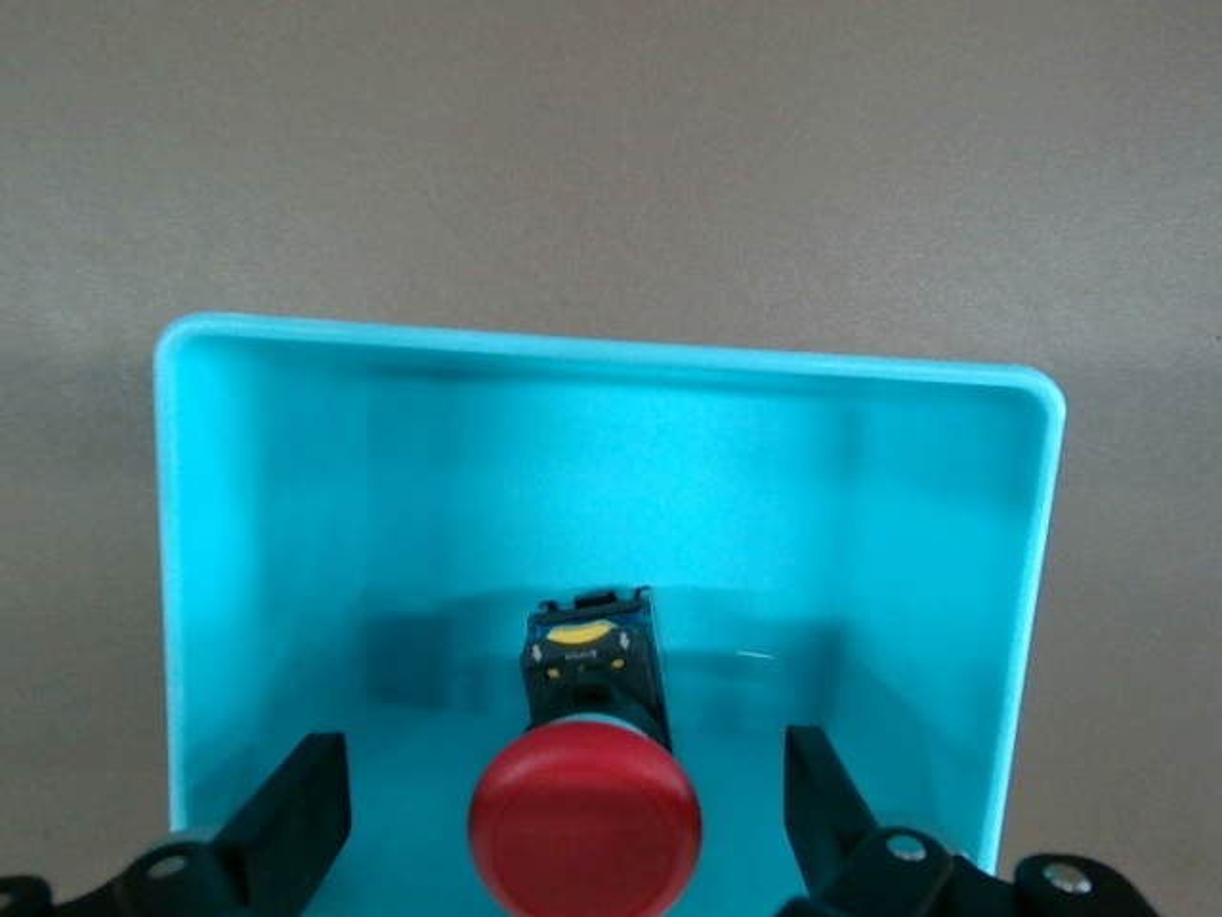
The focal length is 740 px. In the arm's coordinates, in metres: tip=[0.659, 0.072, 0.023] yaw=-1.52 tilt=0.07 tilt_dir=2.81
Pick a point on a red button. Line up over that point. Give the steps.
Red button: at (587, 828)
Where the gripper would land: (570, 746)
Error right in the picture: about 0.007 m
Error up in the picture: about 0.014 m (measured parallel to the ground, though from here the point appears below the landing spot)
Picture right, in the arm's axes = (cos(yaw), sin(yaw)) = (cos(-1.52), sin(-1.52)) = (0.051, -0.999)
Picture up, in the arm's axes = (-sin(yaw), cos(yaw)) = (0.999, 0.051)
Move = error right * picture right + error up * picture up = 0.007 * (0.051, -0.999) + 0.014 * (0.999, 0.051) = (0.014, -0.006) m
Goal = tip + move = (0.659, 0.072) + (0.014, -0.006) = (0.673, 0.066) m
Distance to move = sqrt(0.014^2 + (-0.006)^2) = 0.015 m
Lined up before moving (within 0.02 m)? 0.015 < 0.02, so yes
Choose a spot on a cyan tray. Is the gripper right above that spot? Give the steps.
Cyan tray: at (575, 461)
Where the gripper would land: (570, 746)
Error right in the picture: about 0.000 m
Error up in the picture: about 0.060 m
Picture right, in the arm's axes = (cos(yaw), sin(yaw)) = (cos(-1.52), sin(-1.52)) = (0.051, -0.999)
Picture up, in the arm's axes = (-sin(yaw), cos(yaw)) = (0.999, 0.051)
Move = error right * picture right + error up * picture up = 0.000 * (0.051, -0.999) + 0.060 * (0.999, 0.051) = (0.060, 0.003) m
Goal = tip + move = (0.659, 0.072) + (0.060, 0.003) = (0.719, 0.075) m
Distance to move = sqrt(0.060^2 + 0.003^2) = 0.060 m
Lined up (within 0.02 m)? 0.060 >= 0.02, so no
